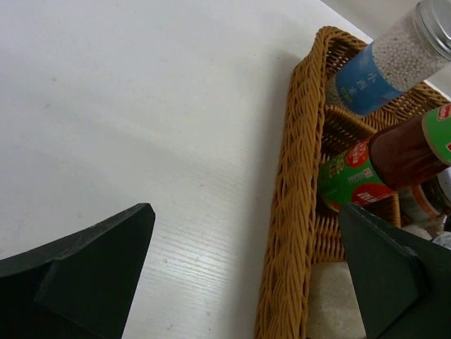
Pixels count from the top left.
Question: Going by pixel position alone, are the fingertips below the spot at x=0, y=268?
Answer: no

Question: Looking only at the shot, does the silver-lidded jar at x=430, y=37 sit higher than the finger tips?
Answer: yes

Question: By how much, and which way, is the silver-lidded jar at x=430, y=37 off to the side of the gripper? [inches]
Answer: 5.8 inches to the right

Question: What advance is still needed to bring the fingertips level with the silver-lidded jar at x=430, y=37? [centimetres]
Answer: approx. 16.6 centimetres

